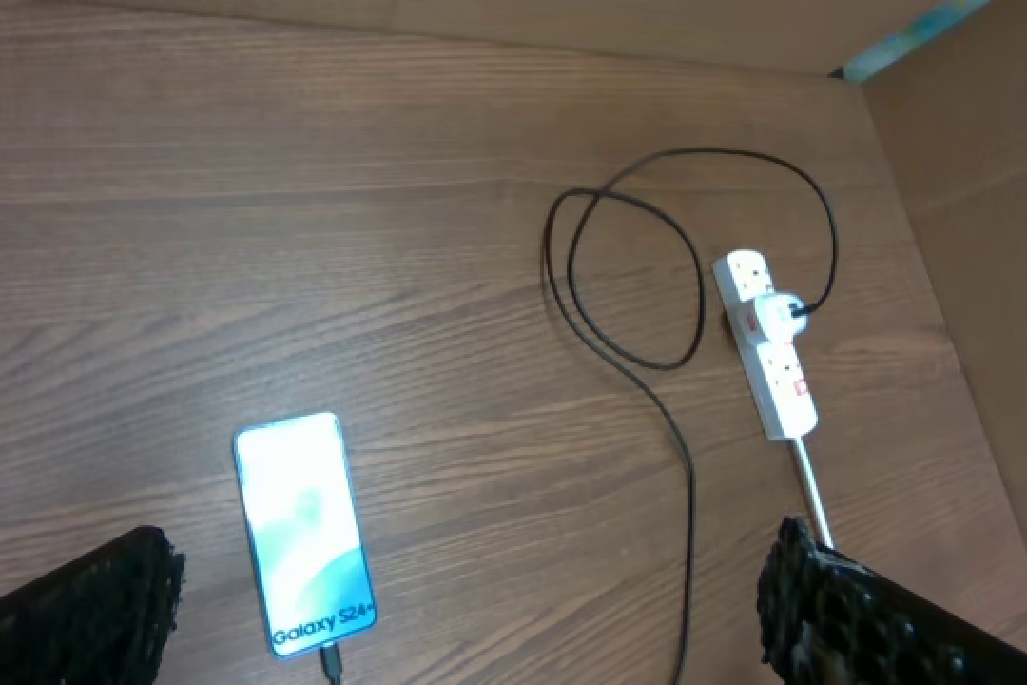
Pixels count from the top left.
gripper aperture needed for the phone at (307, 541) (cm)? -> about 7.3 centimeters
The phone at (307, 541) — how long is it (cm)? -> about 16.0 centimeters
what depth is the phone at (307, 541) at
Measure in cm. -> about 44.0 centimeters
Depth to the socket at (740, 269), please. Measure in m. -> about 0.670 meters
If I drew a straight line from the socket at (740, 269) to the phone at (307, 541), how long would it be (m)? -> about 0.517 meters
